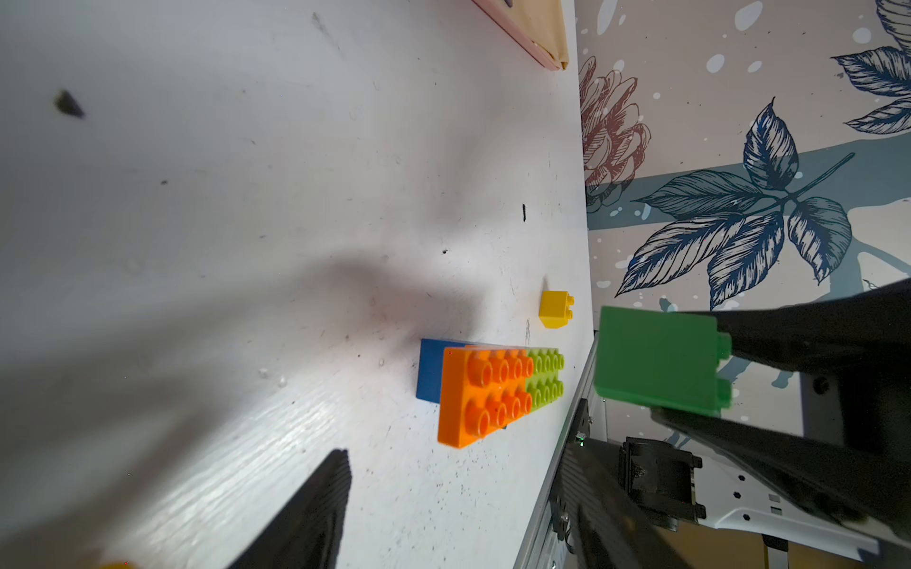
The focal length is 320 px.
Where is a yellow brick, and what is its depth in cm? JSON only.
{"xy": [554, 308], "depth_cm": 35.8}
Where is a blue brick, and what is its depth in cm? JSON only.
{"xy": [429, 374], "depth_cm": 18.0}
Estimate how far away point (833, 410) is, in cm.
12.9
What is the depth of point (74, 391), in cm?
7.5
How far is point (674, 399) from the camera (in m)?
0.11
